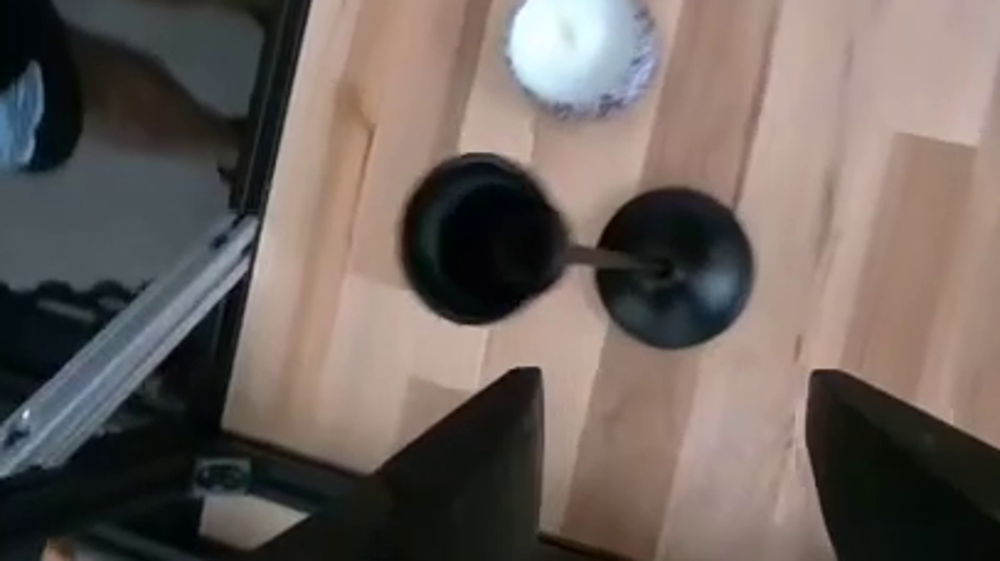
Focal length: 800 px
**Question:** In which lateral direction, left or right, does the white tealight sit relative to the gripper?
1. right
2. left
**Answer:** 2.

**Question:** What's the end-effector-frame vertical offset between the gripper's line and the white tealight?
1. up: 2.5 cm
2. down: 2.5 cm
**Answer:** 1.

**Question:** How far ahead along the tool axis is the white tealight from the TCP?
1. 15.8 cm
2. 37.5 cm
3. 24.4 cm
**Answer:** 3.

